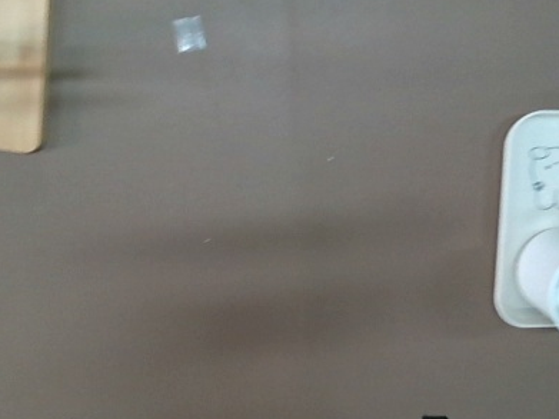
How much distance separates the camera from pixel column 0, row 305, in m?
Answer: 0.55 metres
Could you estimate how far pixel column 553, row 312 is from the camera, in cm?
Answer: 50 centimetres
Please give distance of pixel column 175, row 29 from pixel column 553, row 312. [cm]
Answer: 44 centimetres
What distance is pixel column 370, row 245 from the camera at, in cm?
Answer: 55 centimetres
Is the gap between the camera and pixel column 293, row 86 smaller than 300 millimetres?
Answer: No
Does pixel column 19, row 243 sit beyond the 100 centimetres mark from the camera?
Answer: No
